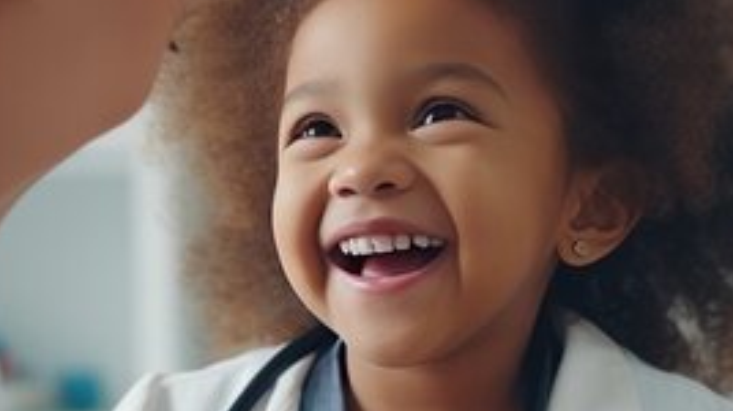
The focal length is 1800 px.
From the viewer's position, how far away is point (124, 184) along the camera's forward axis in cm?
255

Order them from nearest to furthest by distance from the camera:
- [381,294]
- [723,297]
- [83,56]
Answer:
[83,56]
[381,294]
[723,297]

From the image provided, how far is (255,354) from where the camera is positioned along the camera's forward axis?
107cm

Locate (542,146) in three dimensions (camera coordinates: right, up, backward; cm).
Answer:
(9, 3, -96)

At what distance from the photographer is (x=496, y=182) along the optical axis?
0.92m

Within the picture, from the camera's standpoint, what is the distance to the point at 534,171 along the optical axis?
0.95 m

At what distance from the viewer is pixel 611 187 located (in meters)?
1.01

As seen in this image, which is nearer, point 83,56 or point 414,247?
point 83,56

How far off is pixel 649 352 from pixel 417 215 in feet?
0.79

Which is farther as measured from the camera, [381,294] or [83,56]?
[381,294]

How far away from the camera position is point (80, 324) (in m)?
2.53

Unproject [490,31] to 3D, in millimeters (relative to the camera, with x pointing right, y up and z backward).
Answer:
(65, 91, -954)

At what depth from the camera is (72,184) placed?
2532mm

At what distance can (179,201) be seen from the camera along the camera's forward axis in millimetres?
1289

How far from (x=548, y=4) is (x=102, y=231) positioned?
1625 millimetres

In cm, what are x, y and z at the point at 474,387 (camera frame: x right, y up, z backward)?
(6, -10, -97)

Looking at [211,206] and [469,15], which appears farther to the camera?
[211,206]

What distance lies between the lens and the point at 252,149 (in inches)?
43.7

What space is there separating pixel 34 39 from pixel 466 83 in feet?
1.00

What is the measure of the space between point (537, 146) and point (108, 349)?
1.65 metres

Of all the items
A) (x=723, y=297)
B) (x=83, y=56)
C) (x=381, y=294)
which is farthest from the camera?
(x=723, y=297)

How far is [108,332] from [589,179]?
5.32 feet

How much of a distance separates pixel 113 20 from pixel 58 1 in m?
0.03
